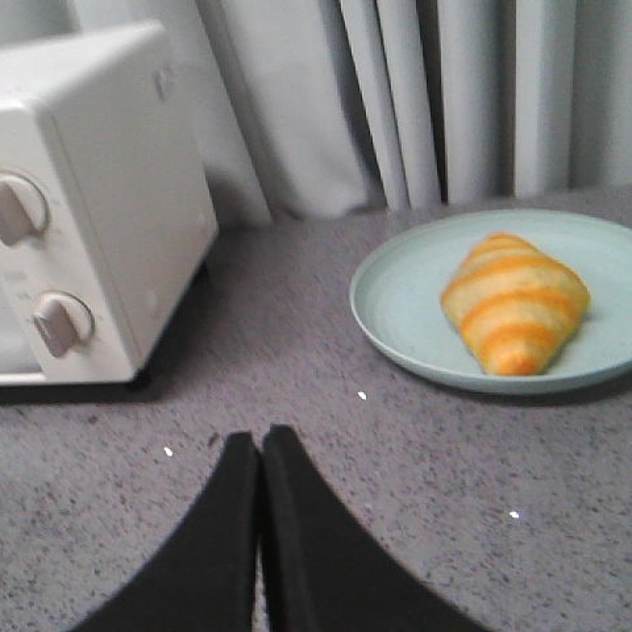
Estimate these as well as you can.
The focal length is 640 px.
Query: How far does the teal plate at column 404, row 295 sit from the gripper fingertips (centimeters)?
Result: 36.6 centimeters.
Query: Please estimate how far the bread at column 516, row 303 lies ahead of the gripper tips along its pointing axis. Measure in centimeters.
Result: Still 24.4 centimeters.
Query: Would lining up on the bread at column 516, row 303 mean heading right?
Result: Yes.
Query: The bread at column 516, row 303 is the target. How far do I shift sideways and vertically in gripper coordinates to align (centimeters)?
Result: The alignment correction needed for the bread at column 516, row 303 in the gripper's own frame is 14.7 centimeters to the right and 5.9 centimeters down.
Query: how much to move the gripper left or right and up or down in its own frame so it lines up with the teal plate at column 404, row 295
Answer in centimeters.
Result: The gripper should go 10.6 centimeters to the right and 8.9 centimeters down.
